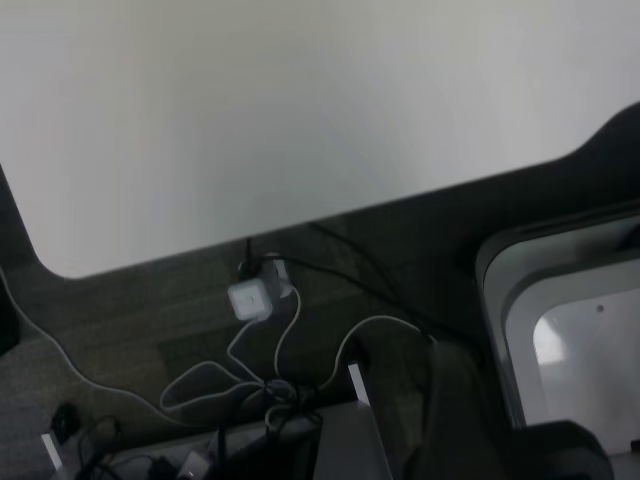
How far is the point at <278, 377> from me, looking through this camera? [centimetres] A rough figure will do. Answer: 155 centimetres
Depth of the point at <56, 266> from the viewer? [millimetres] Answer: 506 millimetres
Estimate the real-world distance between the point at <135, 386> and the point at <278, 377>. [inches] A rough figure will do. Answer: 15 inches
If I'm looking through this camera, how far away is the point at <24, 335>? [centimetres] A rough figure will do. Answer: 159 centimetres
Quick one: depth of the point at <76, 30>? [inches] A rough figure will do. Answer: 18 inches
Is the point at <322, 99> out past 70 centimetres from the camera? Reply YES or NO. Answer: NO
